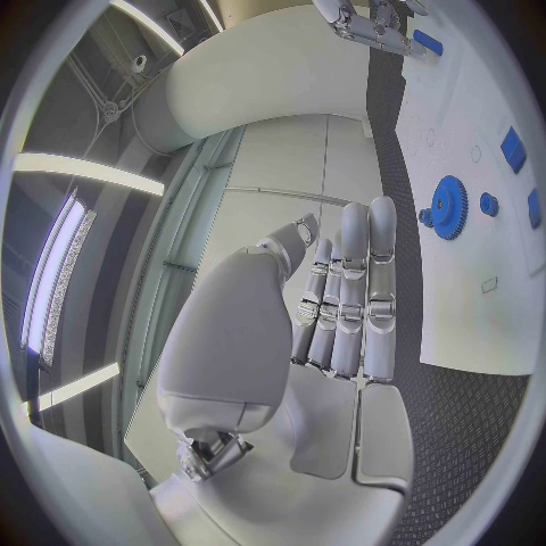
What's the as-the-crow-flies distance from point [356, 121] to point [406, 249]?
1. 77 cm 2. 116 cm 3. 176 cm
3.
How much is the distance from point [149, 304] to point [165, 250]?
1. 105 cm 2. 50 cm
2.
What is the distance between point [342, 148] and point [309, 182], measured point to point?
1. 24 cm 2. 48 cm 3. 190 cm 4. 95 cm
2.
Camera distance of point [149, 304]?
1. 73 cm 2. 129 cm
2.
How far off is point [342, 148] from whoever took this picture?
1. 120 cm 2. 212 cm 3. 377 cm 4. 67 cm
1.
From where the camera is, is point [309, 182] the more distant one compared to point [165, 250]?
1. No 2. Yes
1.
